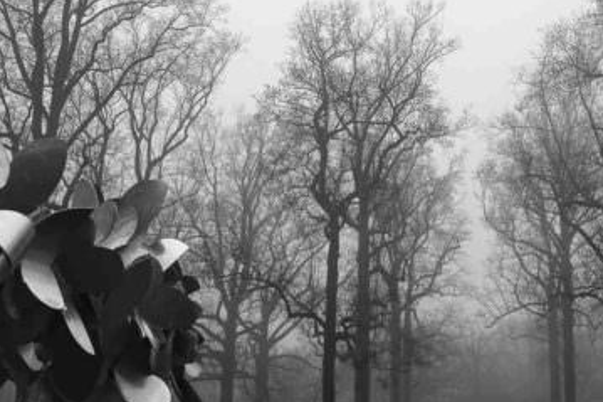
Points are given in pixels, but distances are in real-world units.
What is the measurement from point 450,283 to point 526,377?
2069cm

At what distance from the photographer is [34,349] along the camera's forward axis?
39.1 feet

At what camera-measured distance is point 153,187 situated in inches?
553

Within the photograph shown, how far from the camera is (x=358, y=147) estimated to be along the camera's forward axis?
2845cm

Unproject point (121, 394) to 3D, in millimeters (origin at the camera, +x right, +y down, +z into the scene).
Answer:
(-2386, 2571, 12285)

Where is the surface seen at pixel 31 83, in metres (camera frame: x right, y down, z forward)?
(-7.42, -3.27, 24.75)

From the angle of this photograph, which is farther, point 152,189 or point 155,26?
point 155,26

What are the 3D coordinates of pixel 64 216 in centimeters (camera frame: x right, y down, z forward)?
(-299, 17, 1151)

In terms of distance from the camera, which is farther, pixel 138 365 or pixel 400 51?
pixel 400 51

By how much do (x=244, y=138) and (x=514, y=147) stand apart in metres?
13.7

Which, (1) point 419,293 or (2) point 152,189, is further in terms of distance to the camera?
(1) point 419,293

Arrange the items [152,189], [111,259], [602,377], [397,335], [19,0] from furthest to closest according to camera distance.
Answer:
[602,377]
[397,335]
[19,0]
[152,189]
[111,259]

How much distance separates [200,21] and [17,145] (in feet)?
20.9

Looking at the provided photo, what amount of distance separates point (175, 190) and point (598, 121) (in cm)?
1636

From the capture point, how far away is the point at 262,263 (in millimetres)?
34904

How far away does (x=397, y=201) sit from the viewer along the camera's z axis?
103 ft

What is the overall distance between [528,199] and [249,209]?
1429 cm

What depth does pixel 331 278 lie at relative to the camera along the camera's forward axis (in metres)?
26.0

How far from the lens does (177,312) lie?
13455mm

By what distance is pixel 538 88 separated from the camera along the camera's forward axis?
2923cm

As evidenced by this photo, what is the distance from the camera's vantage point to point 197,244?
35558mm

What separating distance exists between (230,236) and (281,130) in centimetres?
691

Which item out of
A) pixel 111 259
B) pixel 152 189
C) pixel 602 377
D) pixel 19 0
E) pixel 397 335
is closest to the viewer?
pixel 111 259
